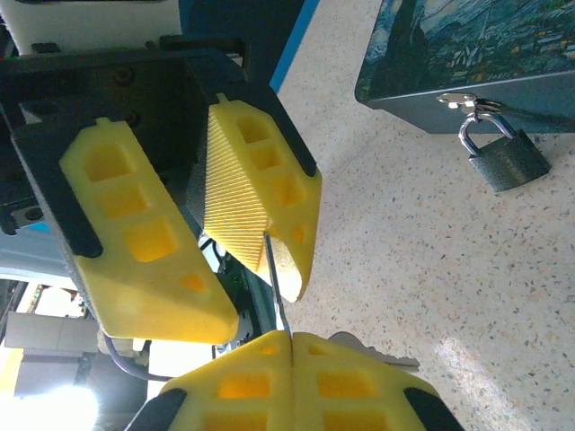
<question>Suppose the lens faces north horizontally: is the padlock at (505, 154) more to the west or east of the image centre?</question>
<answer>east</answer>
<question>If I rotate the picture 270 degrees clockwise, is the gripper above or below the padlock at (505, 154)?</question>
<answer>below</answer>
